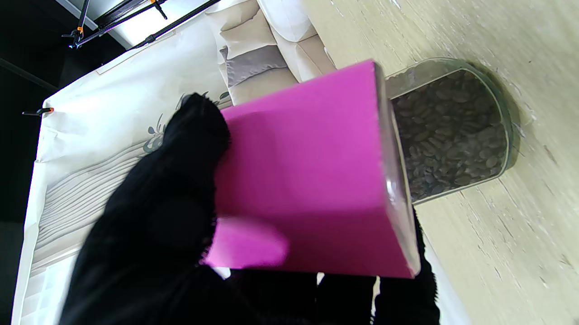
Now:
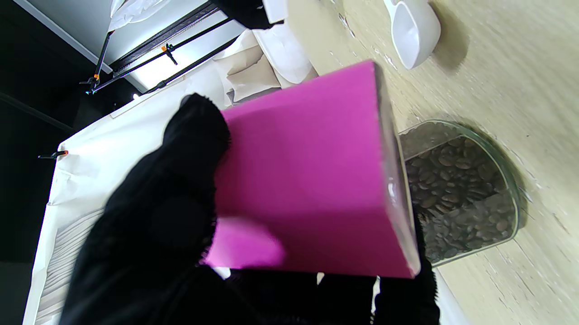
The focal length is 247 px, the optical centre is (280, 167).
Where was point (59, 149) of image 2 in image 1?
[44, 106]
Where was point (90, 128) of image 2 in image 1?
[75, 85]
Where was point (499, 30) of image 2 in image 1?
out of view
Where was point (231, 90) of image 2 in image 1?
[225, 47]
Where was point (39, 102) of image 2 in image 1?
[20, 58]
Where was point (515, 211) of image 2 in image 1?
[507, 147]
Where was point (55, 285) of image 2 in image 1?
[48, 238]
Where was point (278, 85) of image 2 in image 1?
[275, 43]
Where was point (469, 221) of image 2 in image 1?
[460, 156]
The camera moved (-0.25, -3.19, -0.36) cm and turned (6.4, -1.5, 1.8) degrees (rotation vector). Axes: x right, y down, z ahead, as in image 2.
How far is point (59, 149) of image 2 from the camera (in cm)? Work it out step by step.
Match in image 1: (44, 106)
Lens distortion: small
Without the rotation = (44, 106) rotated by (-6.4, 1.5, -1.8) degrees = (59, 143)
Disparity in y = 143 - 149 = -6 px, too small to triangulate
Depth ≈ 118.0 cm
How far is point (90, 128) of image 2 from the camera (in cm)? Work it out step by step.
Match in image 1: (75, 85)
Lens distortion: small
Without the rotation = (75, 85) rotated by (-6.4, 1.5, -1.8) degrees = (89, 122)
Disparity in y = 122 - 128 = -6 px, too small to triangulate
Depth ≈ 114.9 cm
